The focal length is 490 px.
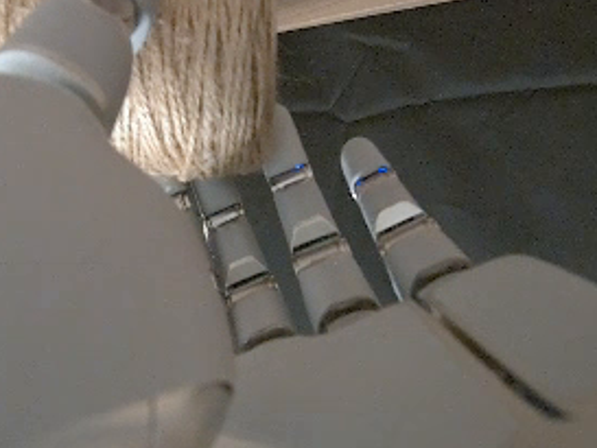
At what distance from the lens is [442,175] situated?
1.644 ft

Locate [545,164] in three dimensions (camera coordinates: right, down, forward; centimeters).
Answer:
(19.4, -4.4, 44.3)

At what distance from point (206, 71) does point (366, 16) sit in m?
0.494

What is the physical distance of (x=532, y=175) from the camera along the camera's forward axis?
448mm

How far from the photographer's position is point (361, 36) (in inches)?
22.56

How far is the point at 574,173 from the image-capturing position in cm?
42.9

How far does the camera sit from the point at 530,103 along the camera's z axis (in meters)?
0.453

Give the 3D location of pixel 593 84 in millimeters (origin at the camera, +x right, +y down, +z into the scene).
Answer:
(219, -99, 425)

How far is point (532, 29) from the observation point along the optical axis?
0.457m

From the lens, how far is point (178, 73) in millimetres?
117

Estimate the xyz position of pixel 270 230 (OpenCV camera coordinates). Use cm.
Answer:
(-4.4, 0.8, 65.5)

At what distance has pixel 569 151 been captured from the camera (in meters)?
0.432

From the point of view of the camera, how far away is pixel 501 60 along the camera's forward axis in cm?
47.1
